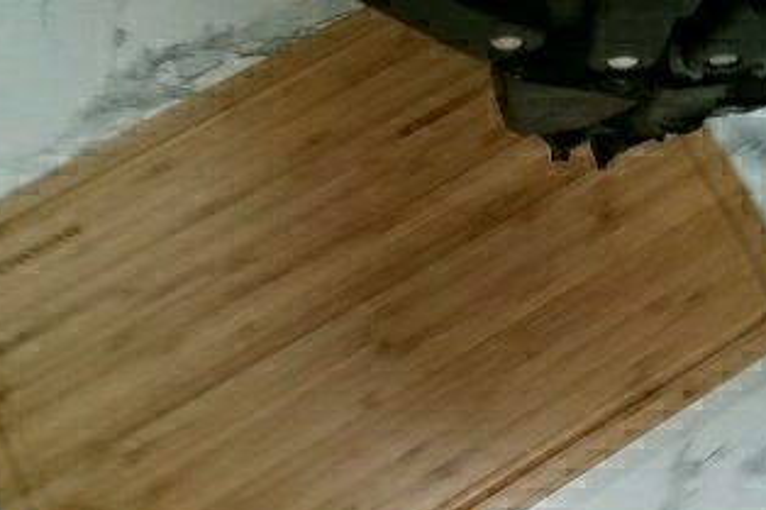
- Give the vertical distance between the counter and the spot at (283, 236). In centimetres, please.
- 1.5 cm.
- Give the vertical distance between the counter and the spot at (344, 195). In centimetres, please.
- 1.6 cm.
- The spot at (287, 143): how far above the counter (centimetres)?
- 1.6 cm.
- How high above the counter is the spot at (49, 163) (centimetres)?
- 0.0 cm.
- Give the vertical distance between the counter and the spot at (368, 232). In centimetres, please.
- 1.5 cm.
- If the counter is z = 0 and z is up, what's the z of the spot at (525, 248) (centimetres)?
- 1.6 cm.
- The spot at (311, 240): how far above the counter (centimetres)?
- 1.5 cm.
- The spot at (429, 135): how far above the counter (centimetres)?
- 1.7 cm.
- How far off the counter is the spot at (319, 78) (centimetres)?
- 1.7 cm.
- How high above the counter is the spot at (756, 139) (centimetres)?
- 0.0 cm.
